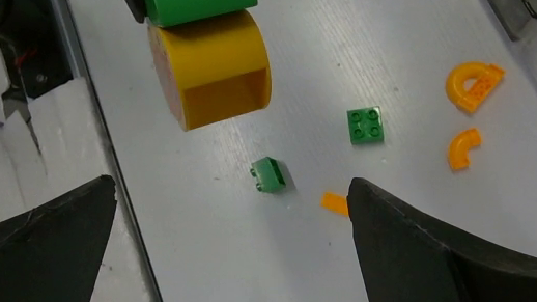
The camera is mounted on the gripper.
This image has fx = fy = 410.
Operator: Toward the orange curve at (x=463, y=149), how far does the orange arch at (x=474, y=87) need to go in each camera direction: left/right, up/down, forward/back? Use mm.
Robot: left 12 mm / down 58 mm / back 4 mm
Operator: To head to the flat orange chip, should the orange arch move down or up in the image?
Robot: down
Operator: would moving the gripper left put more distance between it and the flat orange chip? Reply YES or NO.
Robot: YES
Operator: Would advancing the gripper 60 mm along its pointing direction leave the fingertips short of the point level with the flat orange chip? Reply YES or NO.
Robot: YES
